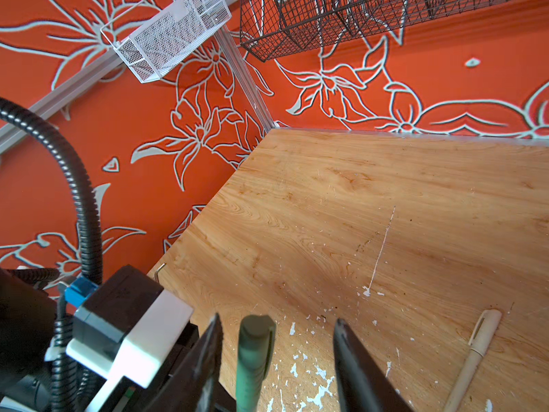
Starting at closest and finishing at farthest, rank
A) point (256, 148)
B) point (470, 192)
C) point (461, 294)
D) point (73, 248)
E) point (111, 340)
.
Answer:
point (111, 340) < point (461, 294) < point (470, 192) < point (73, 248) < point (256, 148)

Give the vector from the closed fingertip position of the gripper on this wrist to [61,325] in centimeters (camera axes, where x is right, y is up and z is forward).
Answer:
(-11.8, -1.4, 3.5)

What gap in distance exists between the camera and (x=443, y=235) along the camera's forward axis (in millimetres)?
383

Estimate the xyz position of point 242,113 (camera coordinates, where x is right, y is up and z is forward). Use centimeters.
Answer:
(-11.9, 32.1, 84.0)

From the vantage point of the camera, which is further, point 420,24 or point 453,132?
point 453,132

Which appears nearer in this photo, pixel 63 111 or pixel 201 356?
pixel 201 356

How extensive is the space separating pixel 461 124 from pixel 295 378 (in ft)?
1.862

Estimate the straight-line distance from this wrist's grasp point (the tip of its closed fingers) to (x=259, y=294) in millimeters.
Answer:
403

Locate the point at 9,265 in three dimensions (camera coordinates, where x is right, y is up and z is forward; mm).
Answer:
(-596, -125, 530)

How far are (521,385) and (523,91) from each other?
423mm

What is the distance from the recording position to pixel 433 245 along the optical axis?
38.1cm

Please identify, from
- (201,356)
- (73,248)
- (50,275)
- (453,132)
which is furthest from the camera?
(73,248)

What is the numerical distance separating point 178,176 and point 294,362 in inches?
23.35

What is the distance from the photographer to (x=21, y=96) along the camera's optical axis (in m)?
0.480

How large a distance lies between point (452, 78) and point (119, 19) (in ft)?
2.480

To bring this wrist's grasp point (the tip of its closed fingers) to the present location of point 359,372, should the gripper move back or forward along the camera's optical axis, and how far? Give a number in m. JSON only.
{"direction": "back", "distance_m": 0.028}

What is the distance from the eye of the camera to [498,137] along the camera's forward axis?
458mm

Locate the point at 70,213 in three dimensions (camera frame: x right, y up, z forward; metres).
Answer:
(-0.507, -0.016, 0.581)

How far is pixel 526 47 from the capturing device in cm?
34.9

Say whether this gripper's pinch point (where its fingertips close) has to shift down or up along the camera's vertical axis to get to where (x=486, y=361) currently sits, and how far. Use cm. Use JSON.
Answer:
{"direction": "down", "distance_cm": 12.7}

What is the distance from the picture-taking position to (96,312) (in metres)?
0.107

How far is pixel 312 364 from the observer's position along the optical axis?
1.188 ft

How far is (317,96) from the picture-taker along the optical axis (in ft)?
2.230

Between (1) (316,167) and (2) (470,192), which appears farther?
(1) (316,167)

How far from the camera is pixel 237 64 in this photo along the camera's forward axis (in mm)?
766

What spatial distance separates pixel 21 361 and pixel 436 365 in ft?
1.337

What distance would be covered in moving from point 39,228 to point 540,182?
0.996m
